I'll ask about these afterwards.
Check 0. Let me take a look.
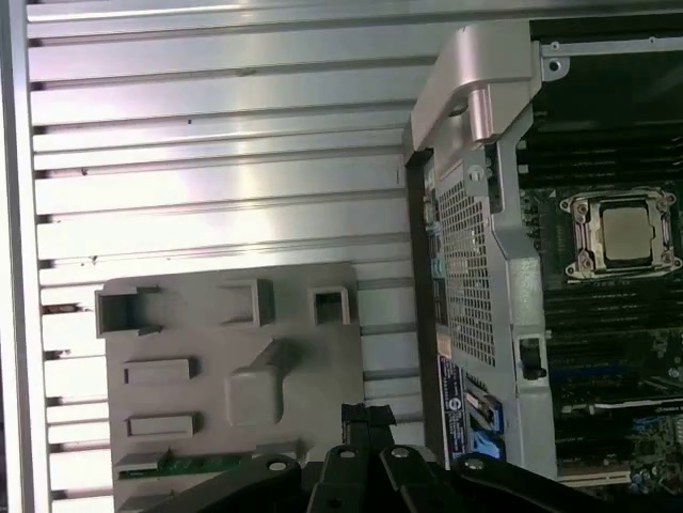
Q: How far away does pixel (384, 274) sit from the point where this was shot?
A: 373 mm
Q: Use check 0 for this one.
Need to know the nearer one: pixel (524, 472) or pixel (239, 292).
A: pixel (524, 472)
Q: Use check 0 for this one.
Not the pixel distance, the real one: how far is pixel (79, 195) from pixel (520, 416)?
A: 383 mm
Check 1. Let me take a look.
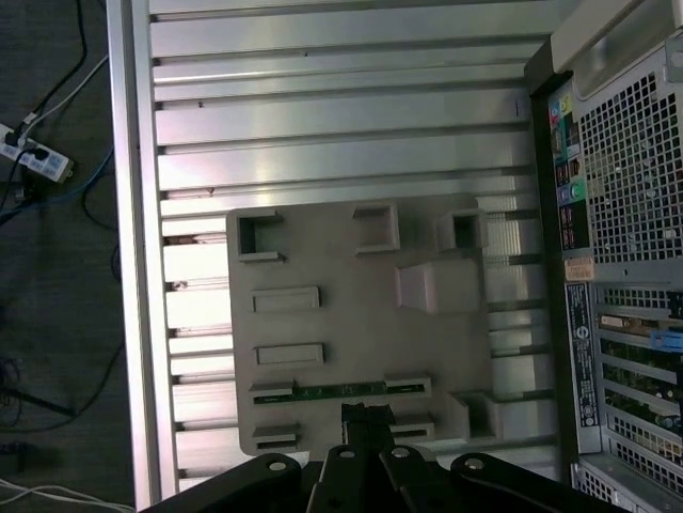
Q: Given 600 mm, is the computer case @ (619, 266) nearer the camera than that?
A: yes
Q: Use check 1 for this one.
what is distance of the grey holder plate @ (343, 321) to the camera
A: 358 mm
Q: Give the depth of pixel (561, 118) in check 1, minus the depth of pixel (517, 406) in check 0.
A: 135 mm
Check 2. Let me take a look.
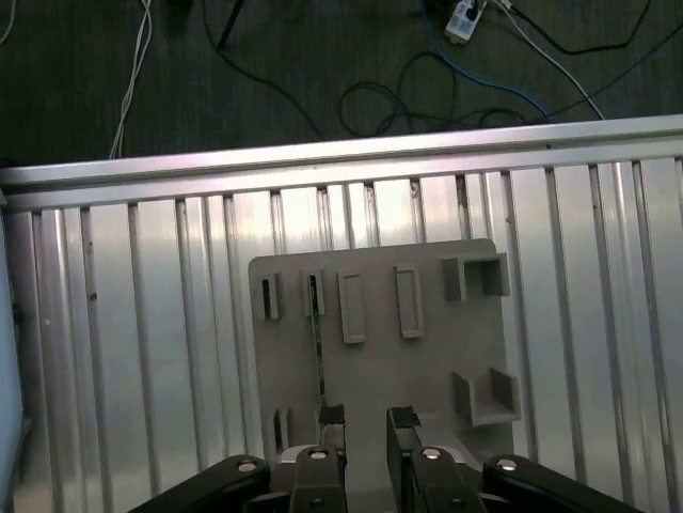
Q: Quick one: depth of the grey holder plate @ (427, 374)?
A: 350 mm
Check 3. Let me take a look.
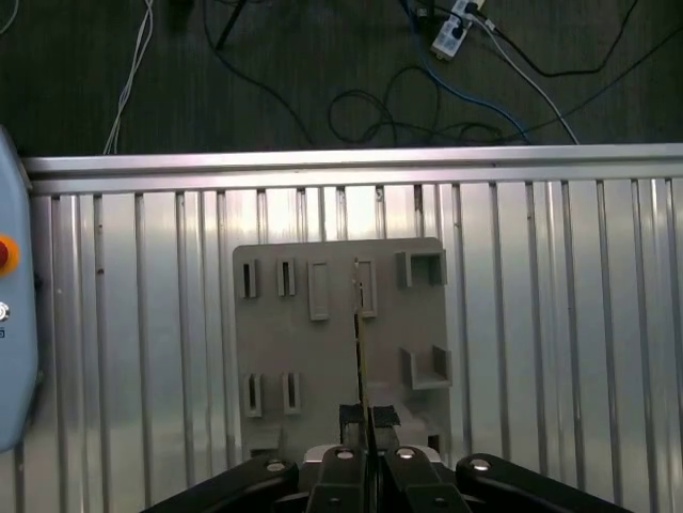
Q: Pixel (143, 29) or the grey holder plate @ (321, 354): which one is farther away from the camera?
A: pixel (143, 29)
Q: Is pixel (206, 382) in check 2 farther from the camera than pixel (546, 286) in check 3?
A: no
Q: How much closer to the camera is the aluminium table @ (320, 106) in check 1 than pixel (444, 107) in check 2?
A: 853 mm
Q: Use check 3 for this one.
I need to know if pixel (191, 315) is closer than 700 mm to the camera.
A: yes
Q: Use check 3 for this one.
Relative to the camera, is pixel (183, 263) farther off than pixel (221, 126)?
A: no
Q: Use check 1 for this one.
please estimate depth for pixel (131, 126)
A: 367 mm
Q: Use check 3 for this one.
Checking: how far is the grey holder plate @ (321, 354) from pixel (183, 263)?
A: 164 mm
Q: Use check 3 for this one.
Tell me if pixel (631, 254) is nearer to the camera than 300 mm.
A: no
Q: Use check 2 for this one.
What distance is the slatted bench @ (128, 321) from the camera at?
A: 350 mm
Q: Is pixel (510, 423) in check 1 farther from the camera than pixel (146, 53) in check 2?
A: no
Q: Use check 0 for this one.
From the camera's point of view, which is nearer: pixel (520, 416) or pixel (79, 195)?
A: pixel (520, 416)
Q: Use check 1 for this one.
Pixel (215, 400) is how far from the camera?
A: 361 mm
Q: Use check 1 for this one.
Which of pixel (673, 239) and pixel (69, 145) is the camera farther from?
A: pixel (69, 145)
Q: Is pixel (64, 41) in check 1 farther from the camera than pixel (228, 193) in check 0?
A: yes
